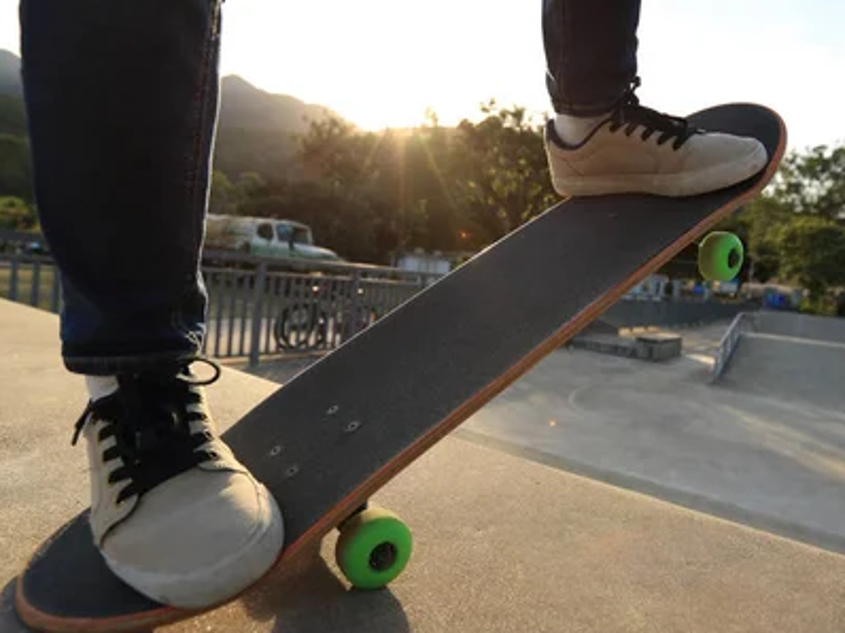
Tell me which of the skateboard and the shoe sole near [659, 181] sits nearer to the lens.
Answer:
The skateboard
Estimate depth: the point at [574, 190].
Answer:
33.3 inches
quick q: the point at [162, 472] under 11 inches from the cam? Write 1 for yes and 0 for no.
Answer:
0
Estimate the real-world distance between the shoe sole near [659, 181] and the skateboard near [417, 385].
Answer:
14.1 inches
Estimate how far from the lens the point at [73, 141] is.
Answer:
16.8 inches
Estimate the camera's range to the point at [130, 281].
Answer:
17.8 inches
